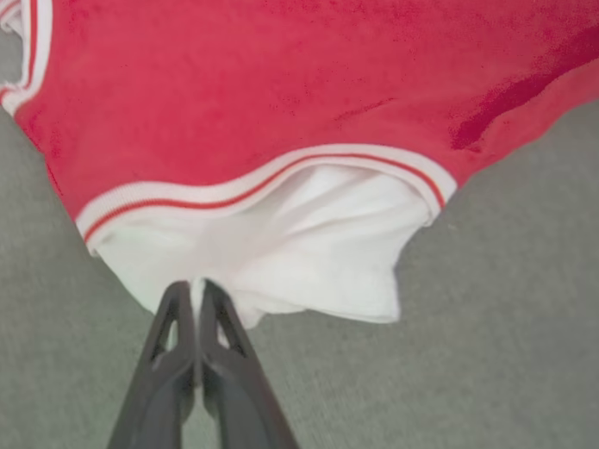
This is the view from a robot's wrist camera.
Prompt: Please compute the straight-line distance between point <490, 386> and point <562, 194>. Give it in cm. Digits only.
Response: 11.0

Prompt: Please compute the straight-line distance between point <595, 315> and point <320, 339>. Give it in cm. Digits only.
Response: 13.8

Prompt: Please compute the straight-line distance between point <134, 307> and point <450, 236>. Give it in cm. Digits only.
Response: 15.7

